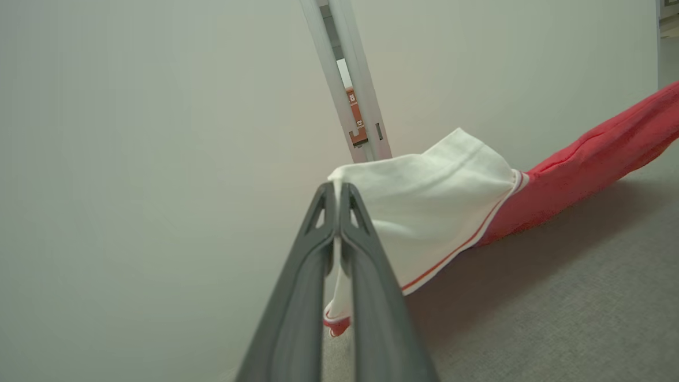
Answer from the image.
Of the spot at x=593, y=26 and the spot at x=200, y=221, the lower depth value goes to the spot at x=200, y=221.
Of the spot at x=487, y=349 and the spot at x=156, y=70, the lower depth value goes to the spot at x=487, y=349.
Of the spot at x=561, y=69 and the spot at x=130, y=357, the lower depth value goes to the spot at x=130, y=357.
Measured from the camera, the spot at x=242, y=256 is 56 cm away.
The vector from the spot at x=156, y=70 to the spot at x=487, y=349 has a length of 56 cm.
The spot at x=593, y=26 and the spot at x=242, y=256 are 99 cm apart.
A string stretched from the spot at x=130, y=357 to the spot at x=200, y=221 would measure 32 cm.
